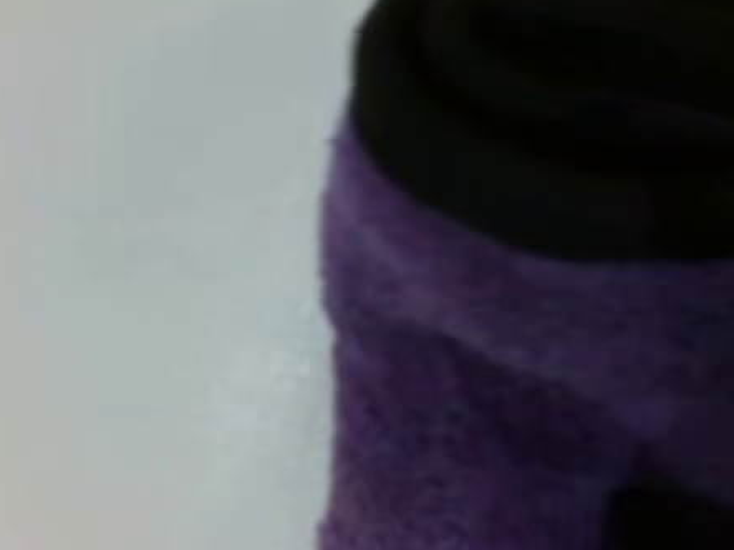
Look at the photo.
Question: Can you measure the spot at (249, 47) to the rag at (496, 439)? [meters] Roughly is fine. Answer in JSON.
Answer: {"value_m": 0.05}

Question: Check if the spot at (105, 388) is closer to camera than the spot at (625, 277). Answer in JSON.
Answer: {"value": false}

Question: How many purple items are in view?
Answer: one

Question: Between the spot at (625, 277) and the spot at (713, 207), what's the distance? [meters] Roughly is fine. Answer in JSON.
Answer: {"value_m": 0.01}

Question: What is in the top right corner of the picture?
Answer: a black object with a rounded edge

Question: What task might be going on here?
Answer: possibly wiping a surface with a cloth

